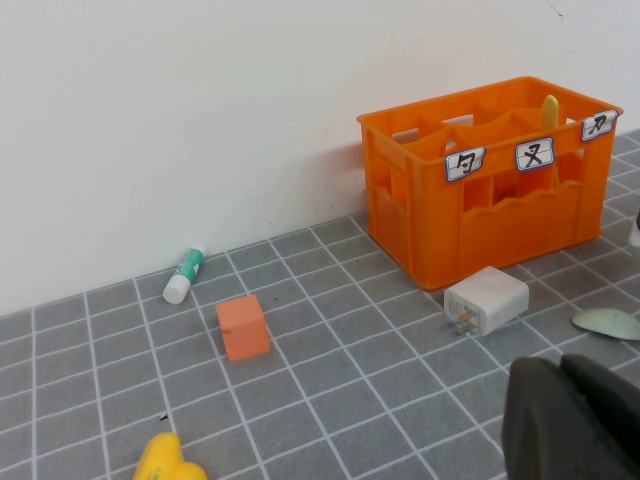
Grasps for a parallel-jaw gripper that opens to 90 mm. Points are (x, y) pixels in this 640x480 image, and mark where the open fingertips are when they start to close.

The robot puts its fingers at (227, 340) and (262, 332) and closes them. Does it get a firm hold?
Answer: No

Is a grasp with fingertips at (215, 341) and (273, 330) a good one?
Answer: Yes

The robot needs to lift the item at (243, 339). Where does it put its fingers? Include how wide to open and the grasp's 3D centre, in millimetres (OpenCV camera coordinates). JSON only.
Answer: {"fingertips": [[211, 345], [277, 327]], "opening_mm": 58, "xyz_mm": [-62, 76, 523]}

